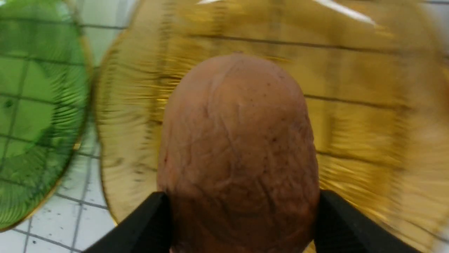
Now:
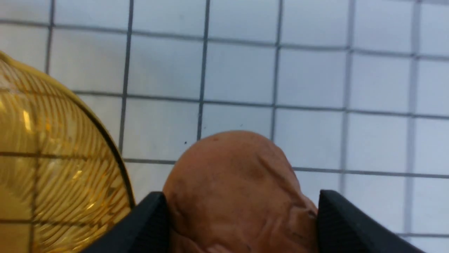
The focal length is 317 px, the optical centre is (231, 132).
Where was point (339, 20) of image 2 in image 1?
out of view
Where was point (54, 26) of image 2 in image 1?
out of view
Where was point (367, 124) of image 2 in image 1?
out of view
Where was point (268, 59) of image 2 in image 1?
out of view
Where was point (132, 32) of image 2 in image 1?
out of view
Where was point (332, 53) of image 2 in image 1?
out of view
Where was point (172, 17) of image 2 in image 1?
out of view
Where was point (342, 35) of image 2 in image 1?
out of view
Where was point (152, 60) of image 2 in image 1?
out of view
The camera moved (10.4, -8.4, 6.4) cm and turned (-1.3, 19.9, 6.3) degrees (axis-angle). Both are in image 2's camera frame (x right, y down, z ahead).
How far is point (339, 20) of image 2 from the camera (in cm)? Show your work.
Match in image 1: out of view, so can't triangulate
Depth by eye ≈ 21.2 cm
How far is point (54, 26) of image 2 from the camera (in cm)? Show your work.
Match in image 1: out of view, so can't triangulate
Depth by eye ≈ 19.4 cm
